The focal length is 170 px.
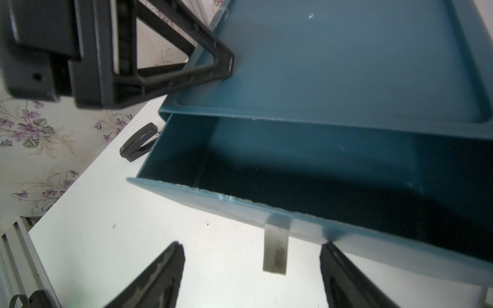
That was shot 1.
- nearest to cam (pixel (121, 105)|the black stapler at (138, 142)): pixel (121, 105)
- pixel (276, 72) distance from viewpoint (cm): 13.0
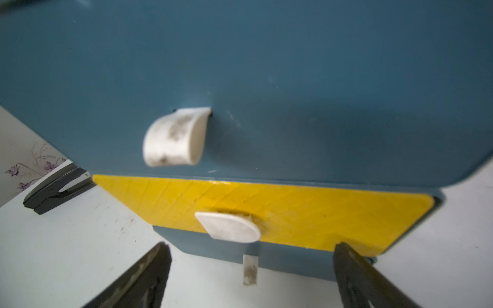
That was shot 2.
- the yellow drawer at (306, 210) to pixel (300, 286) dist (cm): 13.1
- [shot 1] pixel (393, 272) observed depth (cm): 21.9
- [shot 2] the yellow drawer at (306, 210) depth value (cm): 8.5
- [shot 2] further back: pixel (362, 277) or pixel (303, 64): pixel (362, 277)
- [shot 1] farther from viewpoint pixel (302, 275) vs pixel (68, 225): pixel (68, 225)
